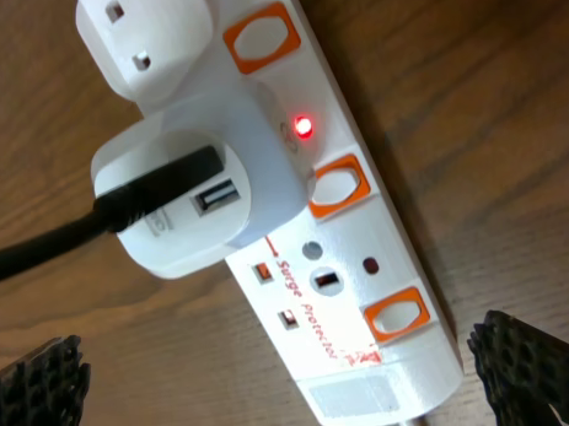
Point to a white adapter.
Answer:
[200,189]

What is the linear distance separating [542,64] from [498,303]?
90 mm

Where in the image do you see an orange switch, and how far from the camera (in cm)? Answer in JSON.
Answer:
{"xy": [341, 182], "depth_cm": 13.8}

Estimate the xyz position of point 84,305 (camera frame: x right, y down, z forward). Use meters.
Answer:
(-0.118, 0.055, 0.229)

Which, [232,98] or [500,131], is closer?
[232,98]

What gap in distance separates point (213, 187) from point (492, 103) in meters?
0.100

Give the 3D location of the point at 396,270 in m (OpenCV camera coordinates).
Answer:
(0.040, 0.021, 0.146)

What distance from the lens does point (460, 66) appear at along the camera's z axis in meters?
0.137

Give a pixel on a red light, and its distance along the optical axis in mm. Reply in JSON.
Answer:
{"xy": [302, 124], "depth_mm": 134}

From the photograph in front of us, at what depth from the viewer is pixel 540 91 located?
0.134m

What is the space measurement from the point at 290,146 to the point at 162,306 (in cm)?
13.8

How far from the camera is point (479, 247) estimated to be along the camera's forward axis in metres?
0.158

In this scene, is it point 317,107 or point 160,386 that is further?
point 160,386

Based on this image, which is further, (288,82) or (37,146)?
(37,146)

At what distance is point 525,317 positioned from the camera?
16.3 centimetres

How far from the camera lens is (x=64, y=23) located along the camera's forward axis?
0.552 ft

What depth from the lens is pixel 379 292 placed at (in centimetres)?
14.8

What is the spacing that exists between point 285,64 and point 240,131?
0.038m

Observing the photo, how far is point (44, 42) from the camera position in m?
0.174

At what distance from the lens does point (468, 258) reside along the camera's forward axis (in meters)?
0.160

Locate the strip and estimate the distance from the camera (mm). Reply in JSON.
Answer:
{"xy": [366, 325], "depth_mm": 152}
